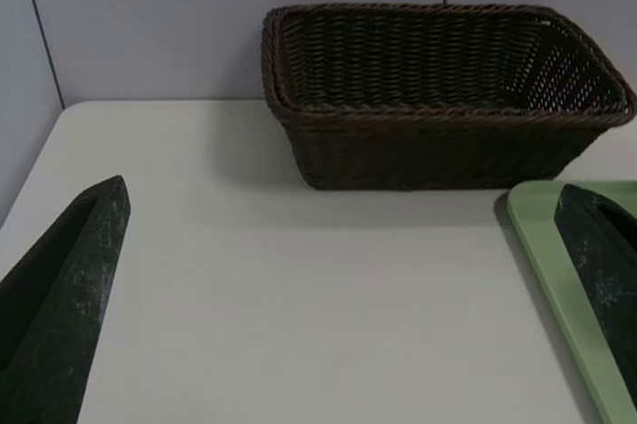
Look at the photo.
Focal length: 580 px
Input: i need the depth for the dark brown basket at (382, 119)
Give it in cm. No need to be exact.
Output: Maybe 42 cm.
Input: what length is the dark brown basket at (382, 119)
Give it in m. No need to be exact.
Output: Estimated 0.29 m.
